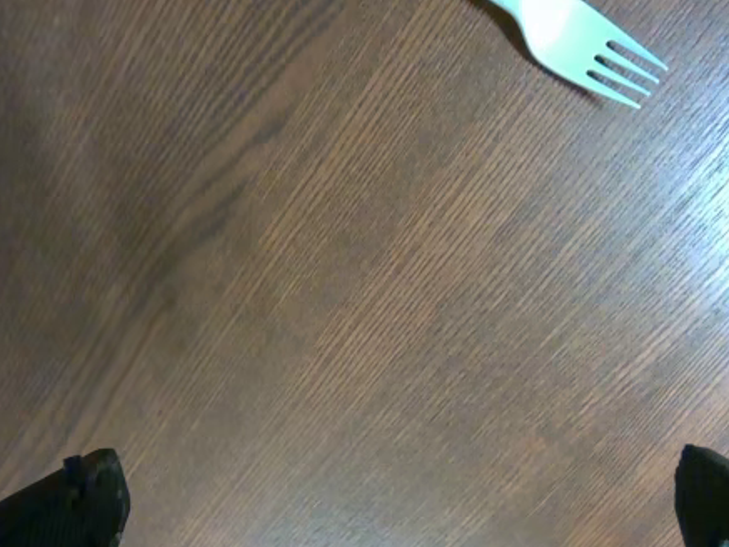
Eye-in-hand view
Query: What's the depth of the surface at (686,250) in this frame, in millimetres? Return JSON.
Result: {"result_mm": 221}
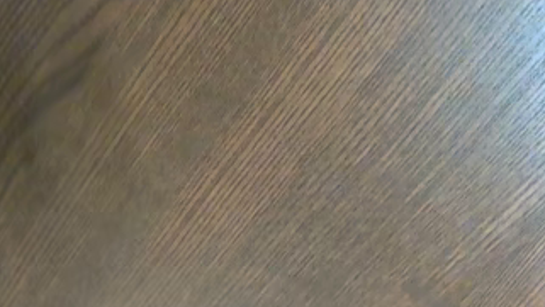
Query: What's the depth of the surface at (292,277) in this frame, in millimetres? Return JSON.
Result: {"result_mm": 258}
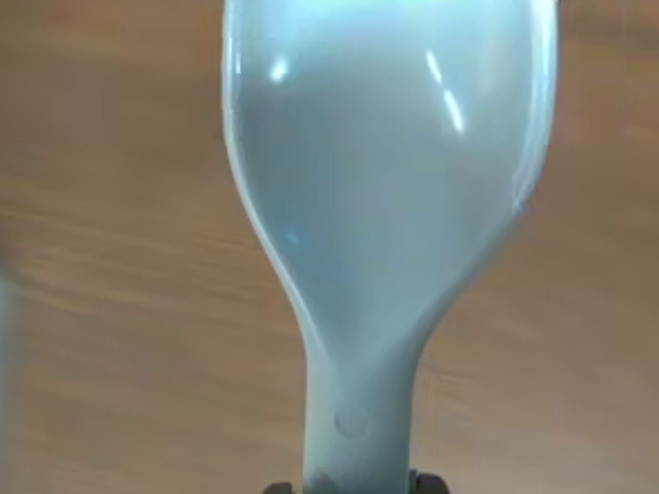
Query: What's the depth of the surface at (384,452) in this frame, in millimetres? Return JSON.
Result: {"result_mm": 90}
